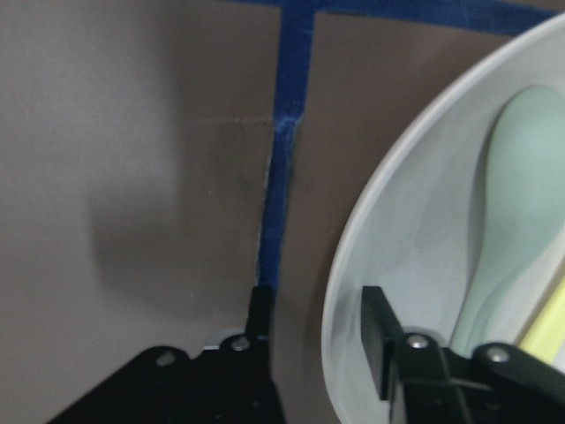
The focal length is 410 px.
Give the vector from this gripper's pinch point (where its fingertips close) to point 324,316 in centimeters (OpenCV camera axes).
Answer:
(0.2, 0.3, 0.3)

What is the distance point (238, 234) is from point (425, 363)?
0.240 feet

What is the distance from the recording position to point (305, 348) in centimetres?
17.0

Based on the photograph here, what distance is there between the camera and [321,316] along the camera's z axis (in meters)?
0.17

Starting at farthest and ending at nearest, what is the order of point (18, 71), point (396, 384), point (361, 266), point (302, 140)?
point (361, 266) → point (302, 140) → point (18, 71) → point (396, 384)

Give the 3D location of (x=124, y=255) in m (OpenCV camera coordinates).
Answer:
(-0.055, 0.015, 0.138)

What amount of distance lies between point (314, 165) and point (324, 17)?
0.151 ft

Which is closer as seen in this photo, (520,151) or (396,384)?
(396,384)

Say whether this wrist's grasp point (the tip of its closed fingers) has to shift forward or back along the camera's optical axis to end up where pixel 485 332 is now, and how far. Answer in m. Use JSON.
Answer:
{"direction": "forward", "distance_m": 0.023}

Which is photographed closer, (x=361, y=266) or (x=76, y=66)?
(x=76, y=66)

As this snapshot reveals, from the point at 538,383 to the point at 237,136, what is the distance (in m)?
0.10

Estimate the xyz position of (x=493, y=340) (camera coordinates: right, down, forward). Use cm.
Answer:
(9.1, 5.8, 18.5)

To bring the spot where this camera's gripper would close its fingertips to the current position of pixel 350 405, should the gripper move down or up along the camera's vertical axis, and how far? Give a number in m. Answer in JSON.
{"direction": "down", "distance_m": 0.043}

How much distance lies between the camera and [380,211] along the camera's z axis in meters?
0.15

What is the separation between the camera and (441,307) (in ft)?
0.57

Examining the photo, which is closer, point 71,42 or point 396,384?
point 396,384

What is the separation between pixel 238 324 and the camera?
159 mm

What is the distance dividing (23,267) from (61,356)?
0.123 feet

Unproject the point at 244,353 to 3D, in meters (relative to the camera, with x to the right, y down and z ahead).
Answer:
(-0.012, 0.037, 0.108)

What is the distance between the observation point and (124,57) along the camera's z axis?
4.54 inches

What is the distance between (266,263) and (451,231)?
7.3 cm

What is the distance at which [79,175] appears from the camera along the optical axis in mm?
125

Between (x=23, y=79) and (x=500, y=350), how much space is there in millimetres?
145

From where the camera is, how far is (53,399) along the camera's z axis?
0.15 m

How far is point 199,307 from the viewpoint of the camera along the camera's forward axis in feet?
0.50

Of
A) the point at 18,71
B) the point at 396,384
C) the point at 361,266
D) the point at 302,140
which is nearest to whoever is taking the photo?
the point at 396,384

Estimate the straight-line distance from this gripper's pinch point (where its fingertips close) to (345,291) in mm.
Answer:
13
